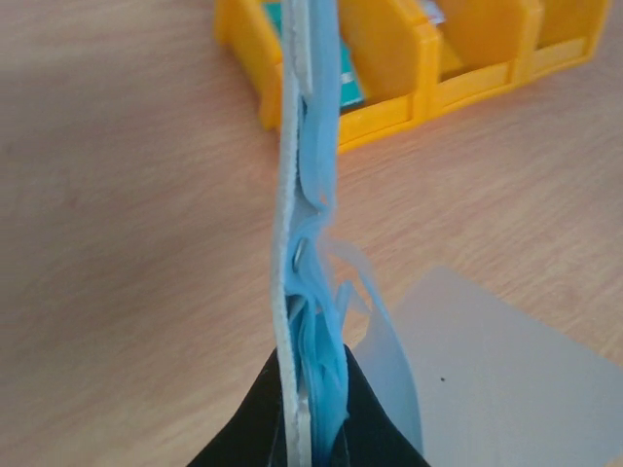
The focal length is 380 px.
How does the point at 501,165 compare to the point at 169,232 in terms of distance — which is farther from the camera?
the point at 501,165

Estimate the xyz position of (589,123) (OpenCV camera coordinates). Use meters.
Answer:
(0.305, -0.117, 0.409)

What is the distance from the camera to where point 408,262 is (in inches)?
11.80

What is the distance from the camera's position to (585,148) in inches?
15.51

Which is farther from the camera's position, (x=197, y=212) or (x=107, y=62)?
(x=107, y=62)

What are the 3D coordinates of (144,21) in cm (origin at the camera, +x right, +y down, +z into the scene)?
(-13.8, -17.6, 31.7)

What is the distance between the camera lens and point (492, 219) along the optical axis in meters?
0.333

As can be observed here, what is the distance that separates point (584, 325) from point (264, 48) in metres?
0.338

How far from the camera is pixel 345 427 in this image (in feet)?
0.199

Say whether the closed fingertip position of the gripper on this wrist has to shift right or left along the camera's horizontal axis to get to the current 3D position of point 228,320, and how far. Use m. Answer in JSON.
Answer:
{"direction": "left", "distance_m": 0.054}

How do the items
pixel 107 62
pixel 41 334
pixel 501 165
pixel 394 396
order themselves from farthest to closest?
1. pixel 501 165
2. pixel 107 62
3. pixel 394 396
4. pixel 41 334

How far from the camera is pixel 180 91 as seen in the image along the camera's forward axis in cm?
30.3

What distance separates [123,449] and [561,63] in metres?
0.491

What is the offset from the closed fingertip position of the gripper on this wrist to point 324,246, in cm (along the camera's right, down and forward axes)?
(1.1, -2.2, 18.8)

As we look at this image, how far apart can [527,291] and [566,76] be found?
0.895 feet

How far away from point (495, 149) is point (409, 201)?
11.8cm

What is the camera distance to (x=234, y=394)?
0.784 feet

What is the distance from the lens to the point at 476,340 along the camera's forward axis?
0.960 ft

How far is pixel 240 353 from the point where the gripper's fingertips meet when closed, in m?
0.166

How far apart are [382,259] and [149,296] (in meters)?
0.169

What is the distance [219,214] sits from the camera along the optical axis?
276mm

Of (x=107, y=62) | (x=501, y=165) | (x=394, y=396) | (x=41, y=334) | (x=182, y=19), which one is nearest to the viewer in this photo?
(x=41, y=334)

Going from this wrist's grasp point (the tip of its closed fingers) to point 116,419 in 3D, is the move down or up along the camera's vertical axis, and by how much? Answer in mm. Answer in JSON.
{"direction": "down", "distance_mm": 76}

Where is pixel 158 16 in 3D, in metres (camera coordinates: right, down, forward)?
(-0.128, -0.184, 0.323)

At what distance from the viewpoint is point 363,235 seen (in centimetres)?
29.8

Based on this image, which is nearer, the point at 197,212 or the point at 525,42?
the point at 197,212

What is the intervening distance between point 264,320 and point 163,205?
0.353ft
